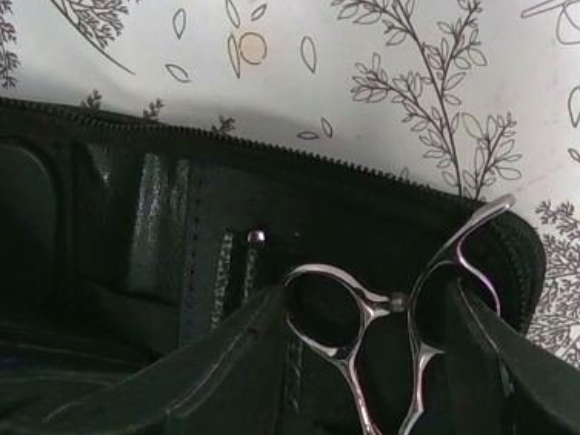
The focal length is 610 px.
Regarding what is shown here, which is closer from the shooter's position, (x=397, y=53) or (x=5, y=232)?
(x=397, y=53)

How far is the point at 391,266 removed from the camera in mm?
146

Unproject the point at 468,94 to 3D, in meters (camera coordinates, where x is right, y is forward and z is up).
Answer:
(0.041, 0.134, 0.028)

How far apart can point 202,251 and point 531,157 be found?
0.286 feet

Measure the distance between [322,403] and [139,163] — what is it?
8.2cm

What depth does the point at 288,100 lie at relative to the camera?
5.88 inches

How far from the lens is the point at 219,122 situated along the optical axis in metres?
0.16

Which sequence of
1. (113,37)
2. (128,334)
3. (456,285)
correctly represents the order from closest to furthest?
1. (456,285)
2. (113,37)
3. (128,334)

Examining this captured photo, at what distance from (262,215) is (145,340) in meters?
0.06

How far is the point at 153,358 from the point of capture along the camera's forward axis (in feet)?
0.60

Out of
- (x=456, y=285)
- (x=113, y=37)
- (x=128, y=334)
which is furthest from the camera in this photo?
(x=128, y=334)

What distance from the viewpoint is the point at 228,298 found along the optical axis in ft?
0.54

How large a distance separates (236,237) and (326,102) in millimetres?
42

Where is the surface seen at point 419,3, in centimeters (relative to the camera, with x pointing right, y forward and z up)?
(2.9, 13.1, 4.7)

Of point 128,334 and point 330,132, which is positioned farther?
point 128,334

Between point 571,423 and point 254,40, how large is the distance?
113mm

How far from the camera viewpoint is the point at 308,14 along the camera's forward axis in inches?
5.52

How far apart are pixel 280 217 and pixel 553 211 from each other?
0.218ft

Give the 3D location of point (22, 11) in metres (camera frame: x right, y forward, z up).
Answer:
(-0.068, 0.165, 0.053)

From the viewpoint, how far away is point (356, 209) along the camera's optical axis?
0.478 ft

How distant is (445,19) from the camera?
13.0 centimetres

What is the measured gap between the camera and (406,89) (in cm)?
13.9
